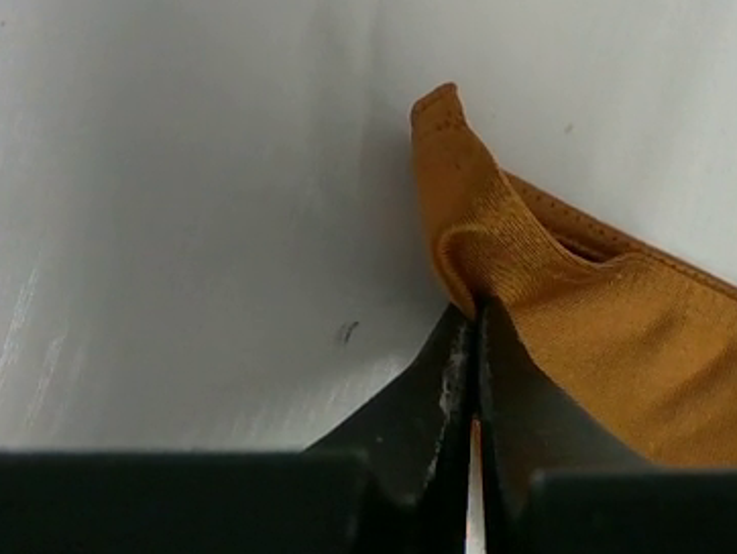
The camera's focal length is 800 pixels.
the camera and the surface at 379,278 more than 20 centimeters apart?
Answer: No.
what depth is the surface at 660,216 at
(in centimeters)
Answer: Roughly 16.8 centimeters.
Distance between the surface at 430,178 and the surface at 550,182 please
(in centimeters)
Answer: Roughly 2.8 centimeters.
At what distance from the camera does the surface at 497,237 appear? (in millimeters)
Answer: Roughly 146 millimeters.
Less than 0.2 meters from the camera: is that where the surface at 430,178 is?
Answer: Yes.
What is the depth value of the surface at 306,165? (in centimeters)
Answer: Roughly 13.5 centimeters.
